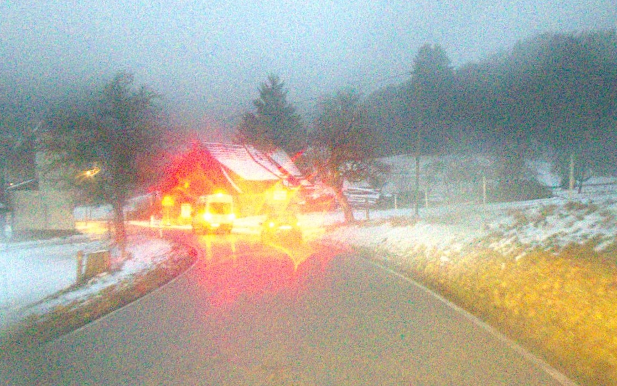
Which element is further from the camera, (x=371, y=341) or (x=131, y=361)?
(x=371, y=341)

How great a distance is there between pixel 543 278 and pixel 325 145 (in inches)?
1449

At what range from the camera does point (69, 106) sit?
199 feet

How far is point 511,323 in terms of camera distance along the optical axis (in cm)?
1130

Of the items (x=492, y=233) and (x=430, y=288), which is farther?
(x=492, y=233)

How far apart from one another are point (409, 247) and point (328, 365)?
17548mm

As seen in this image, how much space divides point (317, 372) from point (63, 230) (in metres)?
67.2

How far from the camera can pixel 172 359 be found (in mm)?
9402

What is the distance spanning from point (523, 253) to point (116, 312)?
7.04 metres

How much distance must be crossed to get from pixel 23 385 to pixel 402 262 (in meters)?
16.6

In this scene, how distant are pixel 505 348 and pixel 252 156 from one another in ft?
166

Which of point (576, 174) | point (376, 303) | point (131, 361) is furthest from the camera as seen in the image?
point (576, 174)

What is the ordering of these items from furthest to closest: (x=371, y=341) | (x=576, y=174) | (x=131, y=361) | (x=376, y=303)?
(x=576, y=174) > (x=376, y=303) > (x=371, y=341) > (x=131, y=361)

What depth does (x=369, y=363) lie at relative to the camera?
347 inches

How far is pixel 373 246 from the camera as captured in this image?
31435 millimetres

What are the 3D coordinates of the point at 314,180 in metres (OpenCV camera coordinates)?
(0.44, -0.79, 60.17)

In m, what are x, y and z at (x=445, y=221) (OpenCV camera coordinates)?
(4.23, 0.83, 27.37)

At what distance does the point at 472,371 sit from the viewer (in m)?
8.41

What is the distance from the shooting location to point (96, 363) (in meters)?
9.30

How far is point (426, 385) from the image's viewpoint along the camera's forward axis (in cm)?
779

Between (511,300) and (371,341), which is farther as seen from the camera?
(511,300)

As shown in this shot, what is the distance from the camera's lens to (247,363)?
897 cm

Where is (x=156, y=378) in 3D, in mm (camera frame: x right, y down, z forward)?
(-1392, 1627, 8324)
